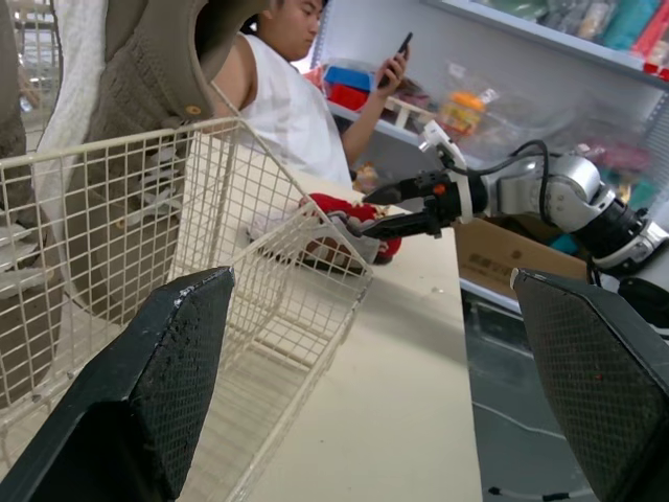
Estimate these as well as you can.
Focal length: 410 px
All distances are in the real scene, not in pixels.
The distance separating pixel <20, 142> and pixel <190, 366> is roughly 16.4 centimeters.
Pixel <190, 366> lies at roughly 7.3 centimeters from the camera.
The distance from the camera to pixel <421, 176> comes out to 45.5 centimeters.
